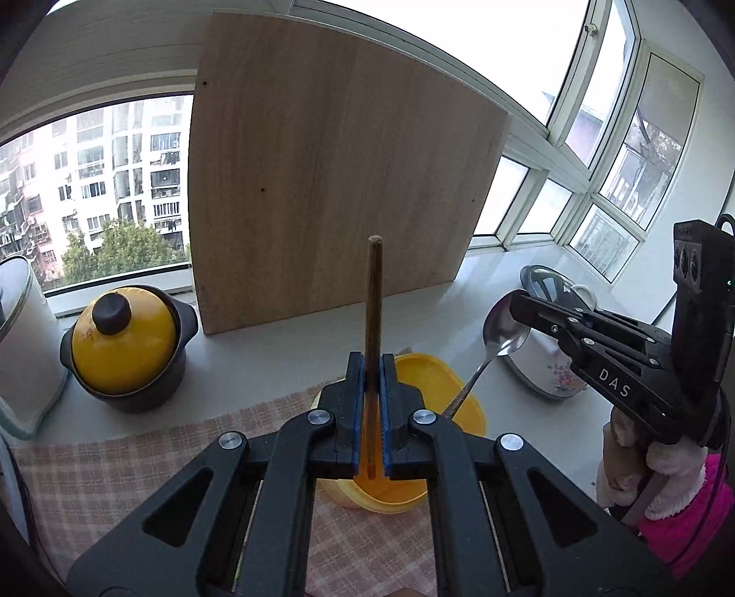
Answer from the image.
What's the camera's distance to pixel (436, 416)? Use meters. 0.078 meters
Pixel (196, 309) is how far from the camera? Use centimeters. 38.5 centimeters
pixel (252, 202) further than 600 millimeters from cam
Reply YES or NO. NO
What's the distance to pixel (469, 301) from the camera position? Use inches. 24.6 inches
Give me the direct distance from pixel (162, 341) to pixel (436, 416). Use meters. 0.296 meters
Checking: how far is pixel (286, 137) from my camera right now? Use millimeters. 274 millimeters
